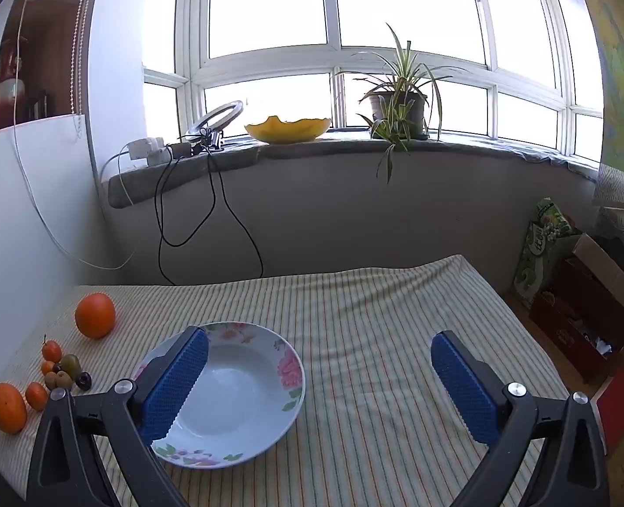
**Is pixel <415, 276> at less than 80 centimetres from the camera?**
yes

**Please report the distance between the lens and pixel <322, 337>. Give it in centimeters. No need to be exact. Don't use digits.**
thirty centimetres

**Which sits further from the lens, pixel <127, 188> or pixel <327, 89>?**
pixel <327, 89>

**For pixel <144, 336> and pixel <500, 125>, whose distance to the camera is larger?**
pixel <500, 125>

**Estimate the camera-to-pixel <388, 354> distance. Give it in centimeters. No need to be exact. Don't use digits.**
twenty-seven centimetres

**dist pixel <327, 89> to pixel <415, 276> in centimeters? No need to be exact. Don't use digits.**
one hundred eleven centimetres

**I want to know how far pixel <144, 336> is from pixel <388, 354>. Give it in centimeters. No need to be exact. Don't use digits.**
thirty-two centimetres

